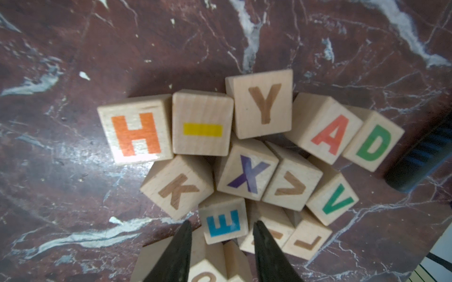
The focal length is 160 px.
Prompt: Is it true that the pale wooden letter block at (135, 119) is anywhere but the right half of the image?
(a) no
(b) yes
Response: (b)

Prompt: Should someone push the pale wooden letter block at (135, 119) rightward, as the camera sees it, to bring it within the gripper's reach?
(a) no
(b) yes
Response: (b)

